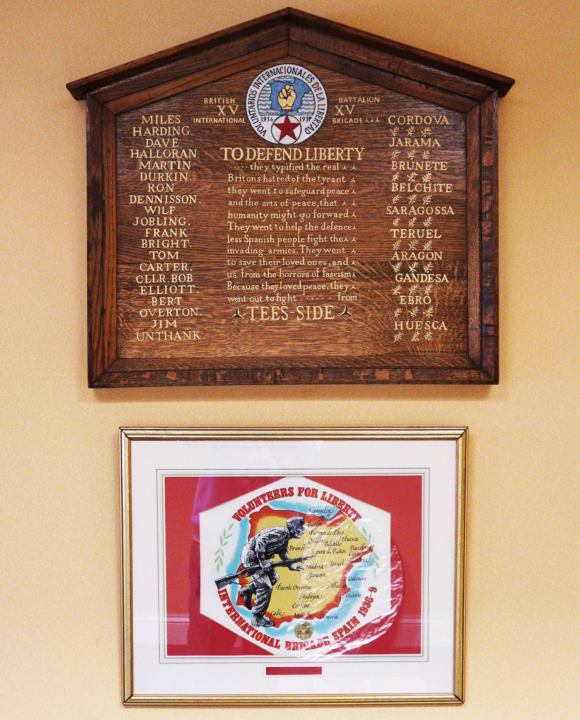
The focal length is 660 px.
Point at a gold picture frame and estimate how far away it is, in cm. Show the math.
Location: (275, 447)
Edge pixels: (122, 577), (462, 548)
Apparent size = sqrt((462 - 122)**2 + (577 - 548)**2) = 341 px
Real size ~ 60.2 cm
Distance = focal length * real size / apparent size = 660 * 60.2 / 341 = 116.5 cm
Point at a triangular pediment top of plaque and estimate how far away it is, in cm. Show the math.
Location: (304, 47)
Edge pixels: (70, 83), (513, 80)
Apparent size = sqrt((513 - 70)**2 + (83 - 80)**2) = 443 px
Real size ~ 76.2 cm
Distance = focal length * real size / apparent size = 660 * 76.2 / 443 = 113.5 cm
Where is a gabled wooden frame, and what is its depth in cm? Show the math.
Location: (336, 58)
Edge pixels: (88, 195), (495, 170)
Apparent size = sqrt((495 - 88)**2 + (195 - 170)**2) = 408 px
Real size ~ 70.3 cm
Distance = focal length * real size / apparent size = 660 * 70.3 / 408 = 113.7 cm
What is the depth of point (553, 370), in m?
1.185
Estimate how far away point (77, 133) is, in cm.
117.7
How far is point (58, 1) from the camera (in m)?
1.174
